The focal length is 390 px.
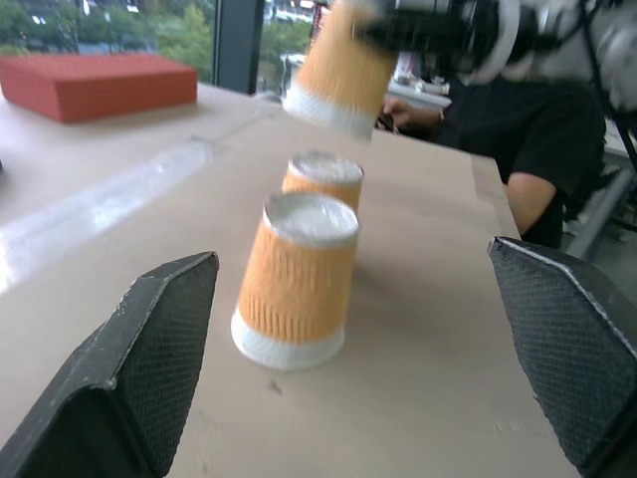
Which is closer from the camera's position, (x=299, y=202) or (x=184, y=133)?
(x=299, y=202)

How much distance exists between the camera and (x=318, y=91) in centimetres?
28.1

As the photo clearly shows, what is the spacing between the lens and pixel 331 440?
7.54 inches

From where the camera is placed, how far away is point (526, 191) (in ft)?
2.575

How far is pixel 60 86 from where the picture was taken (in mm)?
452

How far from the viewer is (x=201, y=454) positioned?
0.174 m

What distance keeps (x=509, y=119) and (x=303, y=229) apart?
822 millimetres

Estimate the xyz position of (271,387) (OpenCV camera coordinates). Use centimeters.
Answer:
(-2.6, 8.1, 21.3)

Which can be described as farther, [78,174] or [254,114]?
[254,114]

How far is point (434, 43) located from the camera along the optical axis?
262 mm

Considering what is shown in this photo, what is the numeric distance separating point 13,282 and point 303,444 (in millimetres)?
208

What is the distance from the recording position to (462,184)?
1.785ft

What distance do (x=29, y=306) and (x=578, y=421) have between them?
0.273m

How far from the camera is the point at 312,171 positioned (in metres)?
0.263

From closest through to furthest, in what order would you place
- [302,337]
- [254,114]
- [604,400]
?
[604,400]
[302,337]
[254,114]

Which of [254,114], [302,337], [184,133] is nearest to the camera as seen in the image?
[302,337]

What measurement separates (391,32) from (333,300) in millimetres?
179

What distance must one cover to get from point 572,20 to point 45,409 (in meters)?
0.364

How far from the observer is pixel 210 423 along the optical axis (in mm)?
188

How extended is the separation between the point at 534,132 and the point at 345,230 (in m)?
0.779

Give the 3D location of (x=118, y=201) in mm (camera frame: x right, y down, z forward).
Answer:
(-179, -34, 348)

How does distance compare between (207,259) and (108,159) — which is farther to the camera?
(108,159)

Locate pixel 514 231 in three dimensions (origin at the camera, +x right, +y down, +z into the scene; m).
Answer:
(0.221, -0.010, 0.441)
